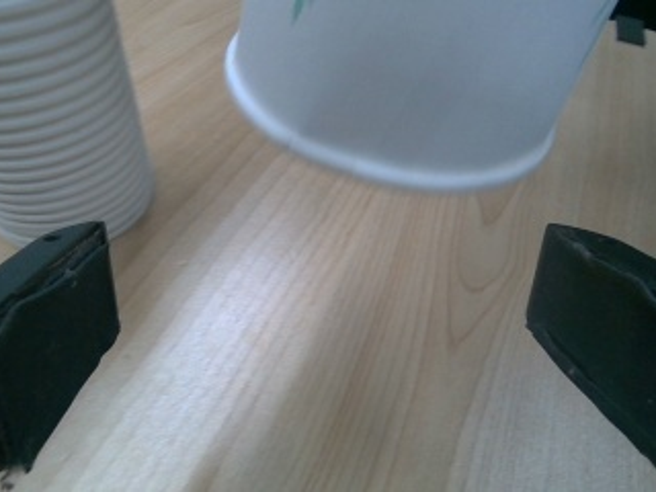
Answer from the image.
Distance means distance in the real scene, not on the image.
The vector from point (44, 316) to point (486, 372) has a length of 15.2 cm.
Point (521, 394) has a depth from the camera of 16.8 cm.
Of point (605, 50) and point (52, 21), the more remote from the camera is point (605, 50).
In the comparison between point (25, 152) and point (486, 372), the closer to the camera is point (25, 152).
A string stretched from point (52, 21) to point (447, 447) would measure 17.8 cm.
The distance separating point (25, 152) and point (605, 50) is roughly 39.7 cm.
